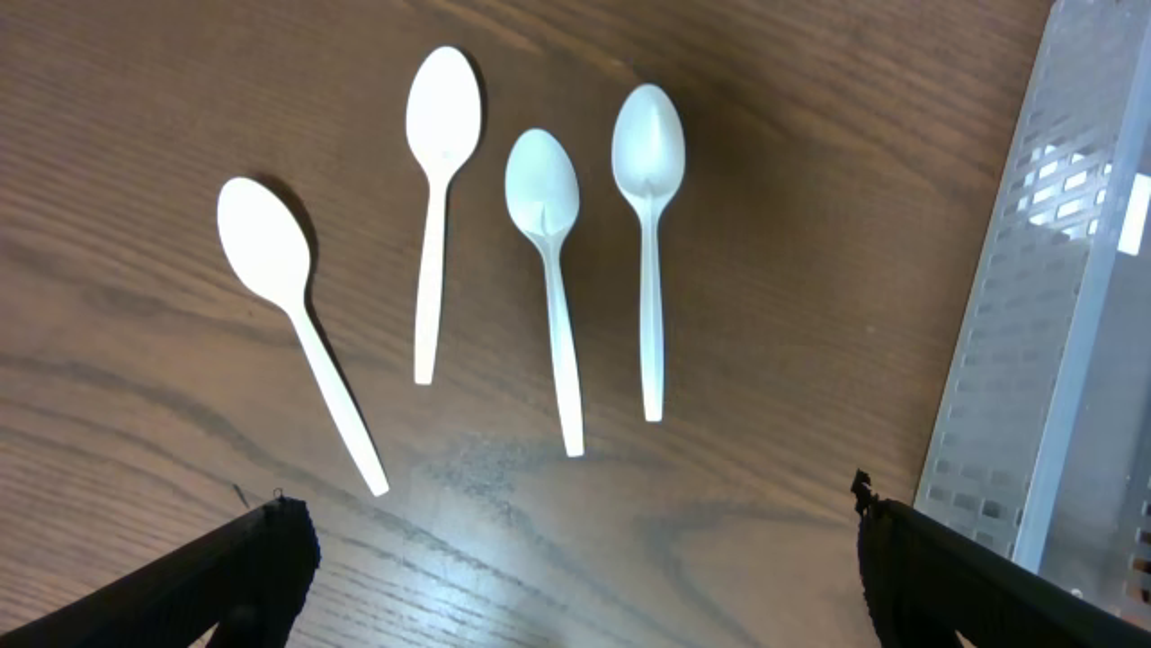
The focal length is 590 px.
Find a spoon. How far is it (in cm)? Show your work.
Location: (650, 132)
Endpoints: (648, 85), (648, 420)
Apparent span = 420 - 85 = 335 px
Actual span: about 17.0 cm
Distance from the camera = focal length * actual span / apparent span = 590 * 17.0 / 335 = 29.9 cm
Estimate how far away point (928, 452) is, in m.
0.294
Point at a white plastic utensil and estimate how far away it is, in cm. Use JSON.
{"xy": [445, 110], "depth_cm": 29.6}
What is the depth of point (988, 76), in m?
0.318
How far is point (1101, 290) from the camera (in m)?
0.226
